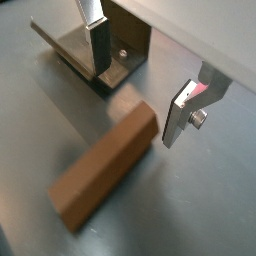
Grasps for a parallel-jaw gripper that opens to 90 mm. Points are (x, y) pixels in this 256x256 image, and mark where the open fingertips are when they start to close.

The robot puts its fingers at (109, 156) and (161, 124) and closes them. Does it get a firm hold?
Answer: No

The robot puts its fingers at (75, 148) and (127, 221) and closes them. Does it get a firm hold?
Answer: Yes

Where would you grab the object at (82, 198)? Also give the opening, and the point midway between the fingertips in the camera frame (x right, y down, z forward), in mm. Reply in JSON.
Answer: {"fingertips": [[89, 135], [142, 204]], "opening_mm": 72, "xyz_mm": [-11, 26, 142]}

